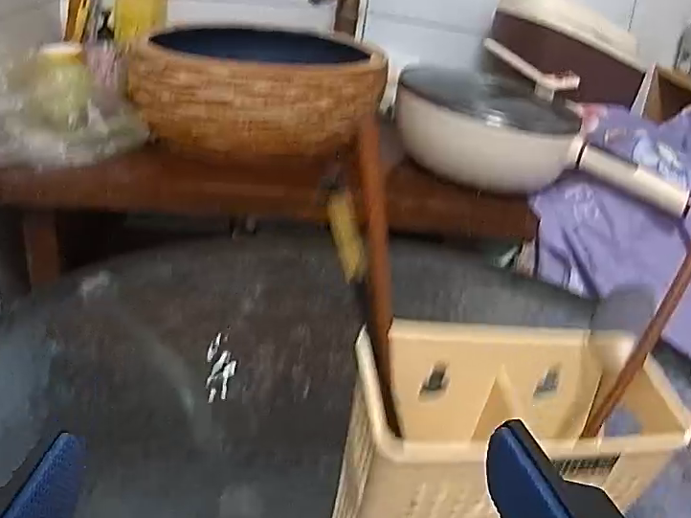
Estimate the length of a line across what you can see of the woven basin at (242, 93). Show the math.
Actual size ≈ 34.2 cm
Opposite edges: (129, 85), (378, 102)
Size in pixels = sqrt((378 - 129)^2 + (102 - 85)^2) = 250 px
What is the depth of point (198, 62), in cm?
68.8
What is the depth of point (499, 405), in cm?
26.0
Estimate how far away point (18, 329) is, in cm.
45.4
